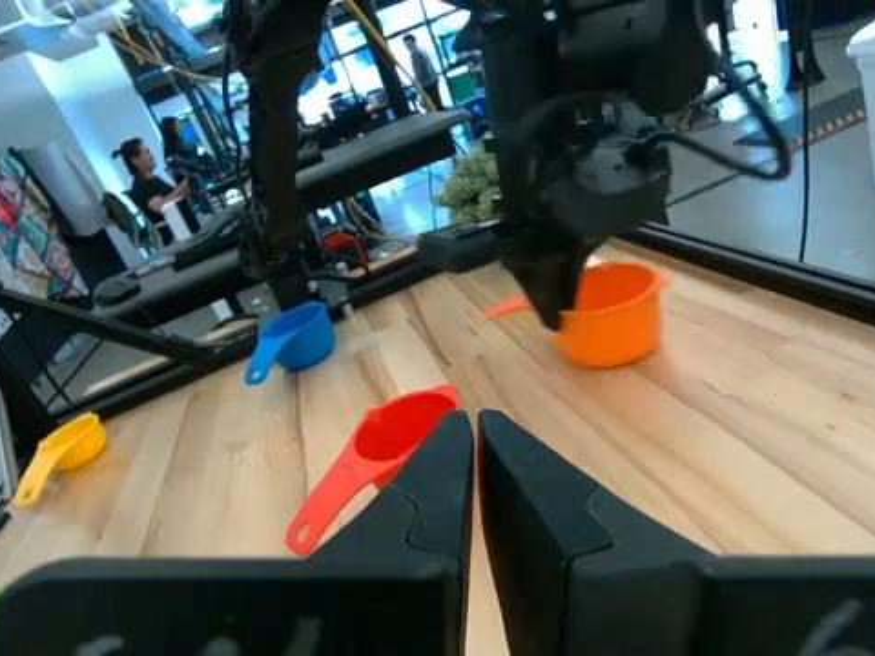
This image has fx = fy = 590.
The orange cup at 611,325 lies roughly 34 centimeters from the fingertips.
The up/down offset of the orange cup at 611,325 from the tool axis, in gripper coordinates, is 9 centimeters down.
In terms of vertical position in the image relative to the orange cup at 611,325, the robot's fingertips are further down.
